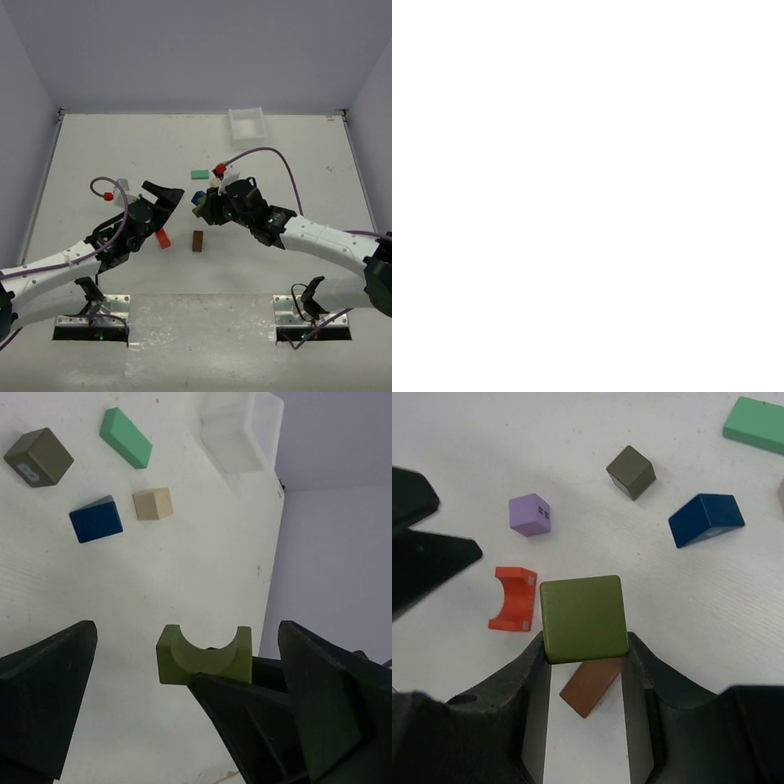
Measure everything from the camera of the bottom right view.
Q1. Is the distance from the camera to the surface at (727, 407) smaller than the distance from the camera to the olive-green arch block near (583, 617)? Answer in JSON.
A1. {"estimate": false}

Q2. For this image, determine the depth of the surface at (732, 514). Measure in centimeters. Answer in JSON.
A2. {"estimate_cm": 25.9}

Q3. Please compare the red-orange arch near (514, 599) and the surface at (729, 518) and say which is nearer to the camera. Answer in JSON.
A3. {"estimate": "surface at (729, 518)"}

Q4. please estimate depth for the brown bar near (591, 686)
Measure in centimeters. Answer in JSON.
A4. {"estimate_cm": 25.6}

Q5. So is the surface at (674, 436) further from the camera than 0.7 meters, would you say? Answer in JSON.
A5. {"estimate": false}

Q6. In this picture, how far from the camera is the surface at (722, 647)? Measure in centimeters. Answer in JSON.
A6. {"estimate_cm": 25.4}

